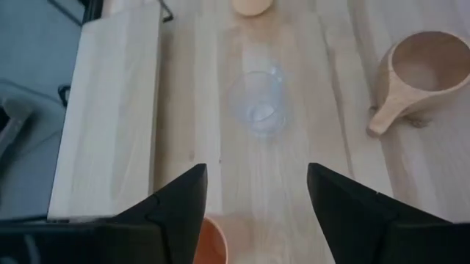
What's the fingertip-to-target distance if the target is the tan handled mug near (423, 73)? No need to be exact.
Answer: 0.35 meters.
